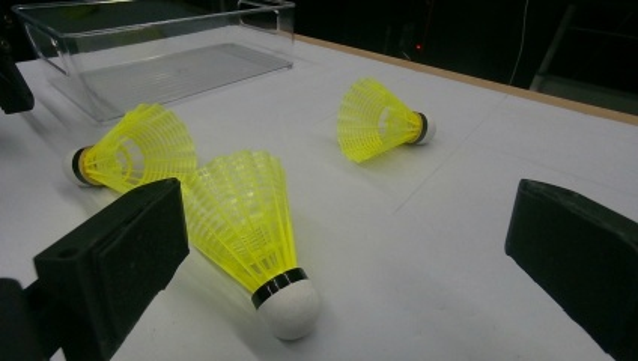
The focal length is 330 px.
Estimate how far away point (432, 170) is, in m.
0.255
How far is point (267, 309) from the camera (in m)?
0.133
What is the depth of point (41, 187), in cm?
22.1
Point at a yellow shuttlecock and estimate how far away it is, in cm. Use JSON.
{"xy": [379, 124], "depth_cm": 26.1}
